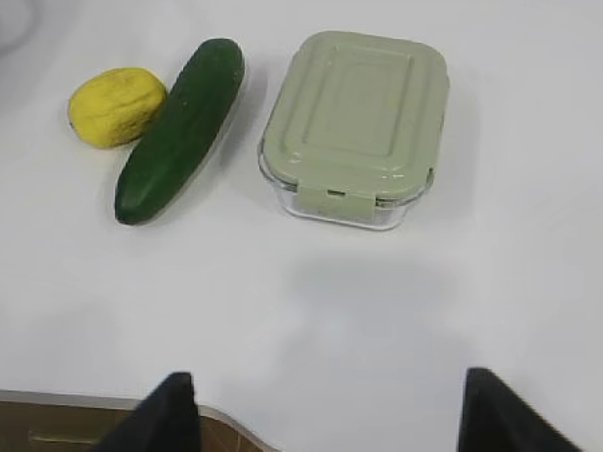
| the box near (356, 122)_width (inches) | 4.1 |
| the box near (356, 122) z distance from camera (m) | 0.395 |
